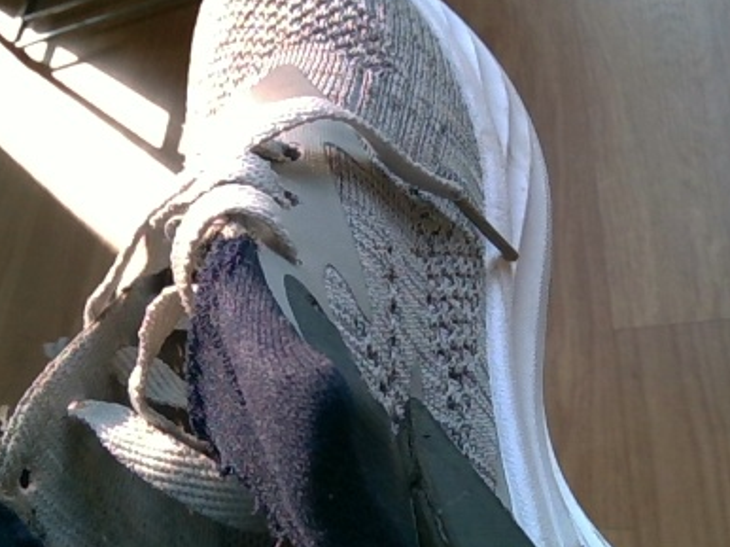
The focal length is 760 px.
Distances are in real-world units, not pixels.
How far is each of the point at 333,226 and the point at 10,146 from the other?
1.05 metres

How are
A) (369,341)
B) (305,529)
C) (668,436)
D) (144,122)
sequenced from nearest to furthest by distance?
(305,529) < (369,341) < (668,436) < (144,122)

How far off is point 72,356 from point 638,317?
544 millimetres

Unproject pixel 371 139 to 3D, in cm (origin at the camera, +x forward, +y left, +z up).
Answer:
(13.6, -0.1, 2.4)

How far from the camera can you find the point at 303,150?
0.12 meters

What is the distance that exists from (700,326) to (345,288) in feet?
1.70

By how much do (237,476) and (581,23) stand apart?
2.424 feet

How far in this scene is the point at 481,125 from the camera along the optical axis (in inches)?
6.88

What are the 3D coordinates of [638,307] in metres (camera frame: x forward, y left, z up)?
(0.589, -0.209, -0.026)

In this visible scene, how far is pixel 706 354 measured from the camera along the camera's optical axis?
55.6cm

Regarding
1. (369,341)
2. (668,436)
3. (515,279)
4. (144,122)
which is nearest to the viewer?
(369,341)

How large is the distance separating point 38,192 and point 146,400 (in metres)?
0.94

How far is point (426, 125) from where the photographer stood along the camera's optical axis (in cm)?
15.8

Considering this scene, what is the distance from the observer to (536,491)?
0.446 feet

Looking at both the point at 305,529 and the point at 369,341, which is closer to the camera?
the point at 305,529

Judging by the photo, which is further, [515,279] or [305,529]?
[515,279]

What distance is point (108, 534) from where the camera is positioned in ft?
0.33

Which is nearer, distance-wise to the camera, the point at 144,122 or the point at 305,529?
the point at 305,529

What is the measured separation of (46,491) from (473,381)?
2.89 inches

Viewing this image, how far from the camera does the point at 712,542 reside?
0.50m

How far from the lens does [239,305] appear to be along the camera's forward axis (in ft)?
0.26

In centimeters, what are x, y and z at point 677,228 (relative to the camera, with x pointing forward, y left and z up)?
(60.5, -24.7, 3.6)

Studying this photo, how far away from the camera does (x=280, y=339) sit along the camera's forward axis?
7.7cm
